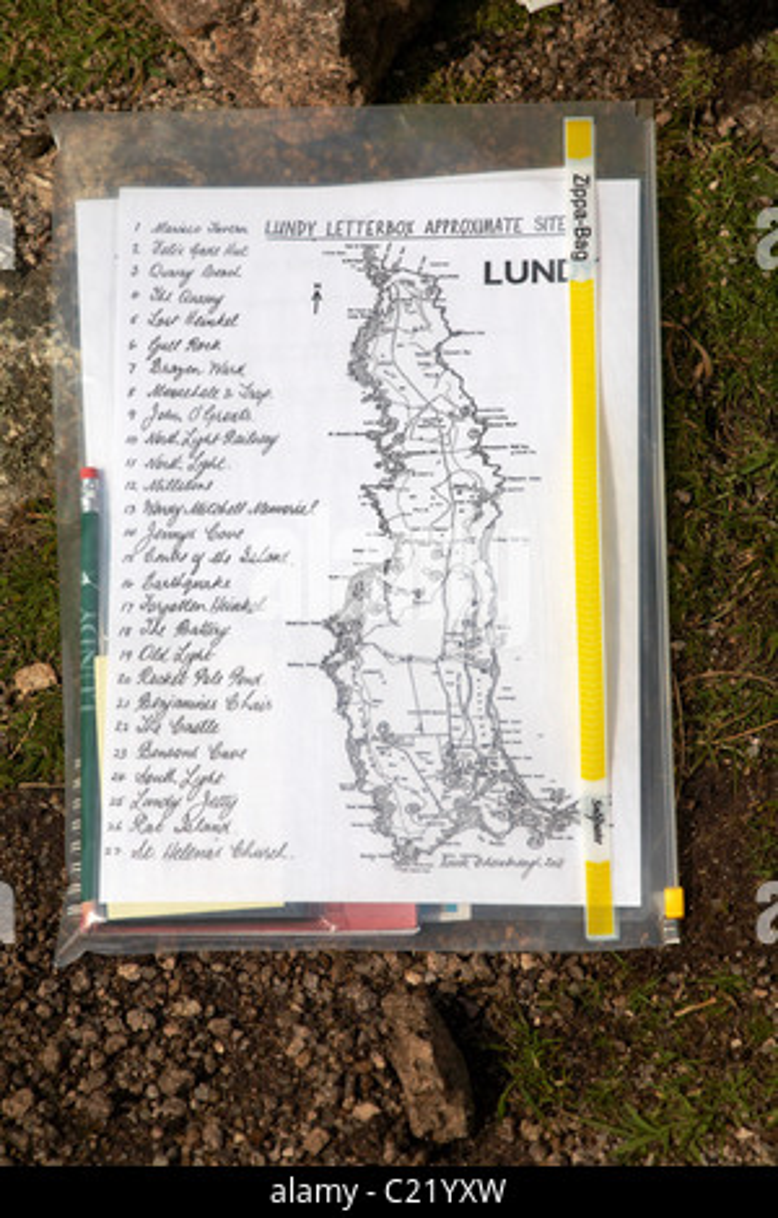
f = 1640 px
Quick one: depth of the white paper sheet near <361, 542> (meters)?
around 0.676 meters
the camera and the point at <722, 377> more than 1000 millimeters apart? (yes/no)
no
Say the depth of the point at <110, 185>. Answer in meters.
around 0.693 meters
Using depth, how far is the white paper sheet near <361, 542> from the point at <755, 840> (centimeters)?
around 20.5 centimeters
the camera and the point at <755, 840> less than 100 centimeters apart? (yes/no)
yes
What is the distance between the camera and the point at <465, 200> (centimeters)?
around 67.9 centimeters
